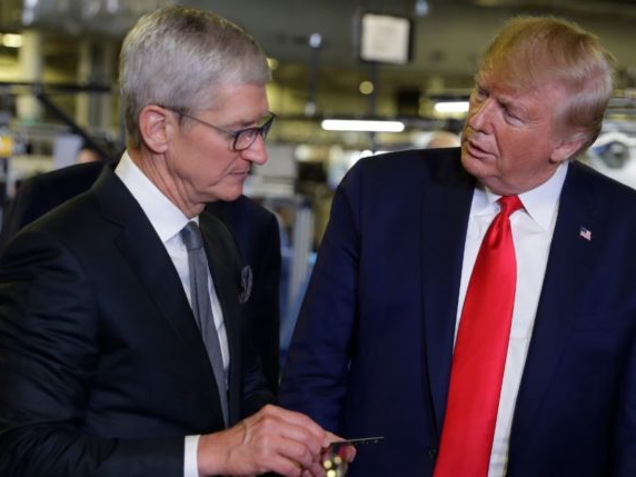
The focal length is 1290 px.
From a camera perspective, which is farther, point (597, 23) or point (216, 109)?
point (597, 23)

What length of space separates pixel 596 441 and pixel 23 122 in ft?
40.1

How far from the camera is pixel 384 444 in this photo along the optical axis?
213 centimetres

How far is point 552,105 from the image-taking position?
81.9 inches

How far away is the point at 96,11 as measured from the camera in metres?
13.5

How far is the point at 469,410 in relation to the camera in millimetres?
2051

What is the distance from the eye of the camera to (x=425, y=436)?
2.10 metres

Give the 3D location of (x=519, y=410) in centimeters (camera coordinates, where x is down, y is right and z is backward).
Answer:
(27, 32, -203)

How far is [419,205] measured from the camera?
7.16 ft

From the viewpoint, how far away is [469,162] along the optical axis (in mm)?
2070

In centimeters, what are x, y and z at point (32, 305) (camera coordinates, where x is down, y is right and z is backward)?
(9, -37, -169)

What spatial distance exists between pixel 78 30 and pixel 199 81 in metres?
12.3

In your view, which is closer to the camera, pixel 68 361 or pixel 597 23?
pixel 68 361

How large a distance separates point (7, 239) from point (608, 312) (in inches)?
44.9

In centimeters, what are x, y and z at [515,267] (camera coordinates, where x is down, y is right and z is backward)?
(5, 32, -208)

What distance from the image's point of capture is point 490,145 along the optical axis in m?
2.07

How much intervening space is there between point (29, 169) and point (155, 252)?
11644 mm

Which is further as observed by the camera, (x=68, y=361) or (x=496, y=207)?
(x=496, y=207)

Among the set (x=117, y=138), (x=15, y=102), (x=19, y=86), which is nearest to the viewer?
(x=19, y=86)

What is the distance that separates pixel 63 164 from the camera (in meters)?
10.2

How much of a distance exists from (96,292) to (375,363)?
0.57 meters

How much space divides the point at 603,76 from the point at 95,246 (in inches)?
35.5

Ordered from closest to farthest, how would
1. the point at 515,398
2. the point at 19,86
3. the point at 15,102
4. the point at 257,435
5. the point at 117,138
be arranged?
the point at 257,435, the point at 515,398, the point at 19,86, the point at 117,138, the point at 15,102
